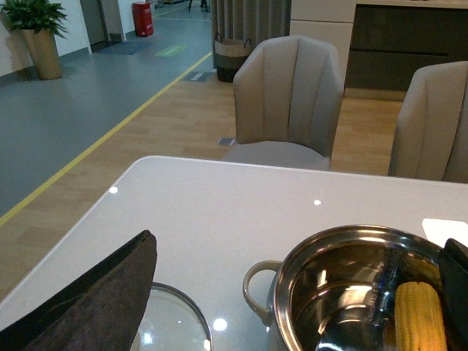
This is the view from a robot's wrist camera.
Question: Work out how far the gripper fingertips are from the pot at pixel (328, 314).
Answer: approximately 14.2 inches

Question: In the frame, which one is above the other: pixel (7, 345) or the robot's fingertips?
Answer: the robot's fingertips

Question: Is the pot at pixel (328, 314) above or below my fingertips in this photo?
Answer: below

